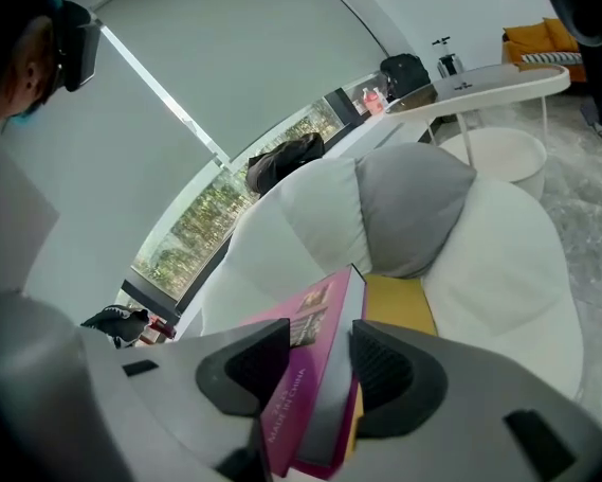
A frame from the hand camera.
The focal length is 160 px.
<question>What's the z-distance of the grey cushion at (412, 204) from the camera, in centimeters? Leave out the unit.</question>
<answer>22.1</answer>
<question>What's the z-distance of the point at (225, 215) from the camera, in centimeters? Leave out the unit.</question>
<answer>76.5</answer>
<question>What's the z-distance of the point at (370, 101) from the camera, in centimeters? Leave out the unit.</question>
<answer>79.0</answer>
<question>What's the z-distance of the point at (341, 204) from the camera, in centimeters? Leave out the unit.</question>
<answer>33.1</answer>
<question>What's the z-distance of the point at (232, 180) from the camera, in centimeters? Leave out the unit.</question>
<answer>74.1</answer>
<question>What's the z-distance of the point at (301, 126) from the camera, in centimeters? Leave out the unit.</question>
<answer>78.3</answer>
